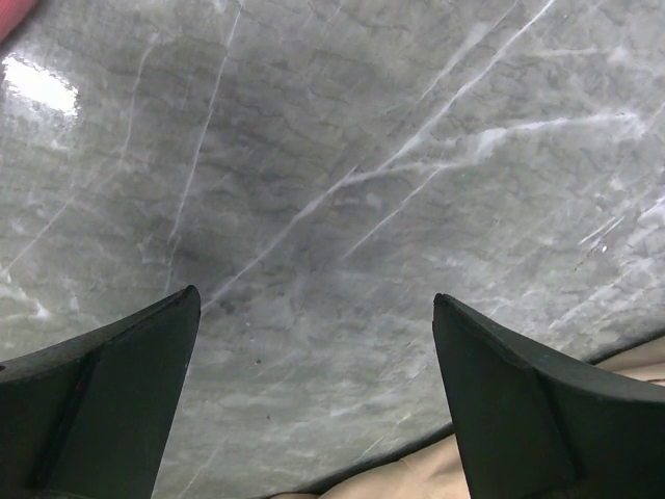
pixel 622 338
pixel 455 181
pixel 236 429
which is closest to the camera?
pixel 455 181

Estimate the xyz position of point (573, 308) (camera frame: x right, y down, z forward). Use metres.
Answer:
(0.155, 0.036, 0.259)

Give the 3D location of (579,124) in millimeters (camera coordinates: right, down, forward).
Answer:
(114, -59, 185)

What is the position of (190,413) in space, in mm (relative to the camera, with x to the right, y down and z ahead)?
(-72, 83, 208)

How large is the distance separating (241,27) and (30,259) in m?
0.110

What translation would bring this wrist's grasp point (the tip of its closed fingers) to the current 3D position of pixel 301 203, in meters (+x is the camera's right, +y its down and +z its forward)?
(-0.006, -0.037, 0.015)

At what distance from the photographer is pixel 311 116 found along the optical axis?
148 millimetres

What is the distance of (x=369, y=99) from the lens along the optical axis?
5.94 inches

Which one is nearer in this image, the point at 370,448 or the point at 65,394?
the point at 65,394

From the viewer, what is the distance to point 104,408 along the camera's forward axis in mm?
89

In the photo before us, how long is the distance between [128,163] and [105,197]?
0.049ft

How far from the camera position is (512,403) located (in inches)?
3.27

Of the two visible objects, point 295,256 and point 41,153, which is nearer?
point 41,153

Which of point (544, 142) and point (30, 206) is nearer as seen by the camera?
point (30, 206)

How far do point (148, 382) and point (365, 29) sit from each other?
13.0 cm

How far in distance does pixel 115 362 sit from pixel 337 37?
0.391 ft

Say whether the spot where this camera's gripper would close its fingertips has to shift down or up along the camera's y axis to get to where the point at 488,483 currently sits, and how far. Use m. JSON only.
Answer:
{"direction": "down", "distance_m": 0.038}

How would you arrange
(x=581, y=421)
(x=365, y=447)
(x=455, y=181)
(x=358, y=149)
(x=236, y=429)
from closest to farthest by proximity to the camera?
(x=581, y=421), (x=358, y=149), (x=455, y=181), (x=236, y=429), (x=365, y=447)

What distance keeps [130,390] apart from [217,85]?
0.096m

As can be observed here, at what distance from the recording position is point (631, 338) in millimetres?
302

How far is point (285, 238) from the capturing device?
171 millimetres

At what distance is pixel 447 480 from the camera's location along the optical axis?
28.4cm

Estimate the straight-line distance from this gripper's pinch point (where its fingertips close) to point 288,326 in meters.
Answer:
0.053

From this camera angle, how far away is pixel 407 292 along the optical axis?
208mm

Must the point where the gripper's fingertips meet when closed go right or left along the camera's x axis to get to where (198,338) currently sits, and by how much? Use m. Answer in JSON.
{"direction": "left", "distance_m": 0.054}

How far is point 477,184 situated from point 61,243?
6.74 inches

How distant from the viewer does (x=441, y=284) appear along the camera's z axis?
21.2cm
